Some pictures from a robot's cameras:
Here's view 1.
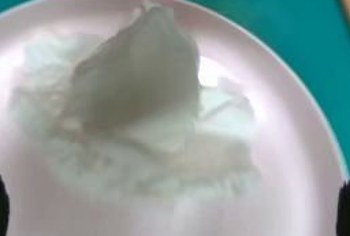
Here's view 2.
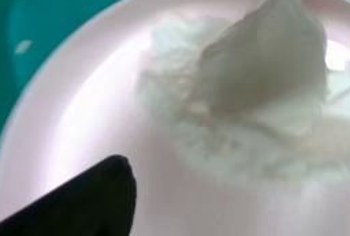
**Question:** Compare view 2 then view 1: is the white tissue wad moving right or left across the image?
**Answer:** left

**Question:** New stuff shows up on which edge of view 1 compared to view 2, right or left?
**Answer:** right

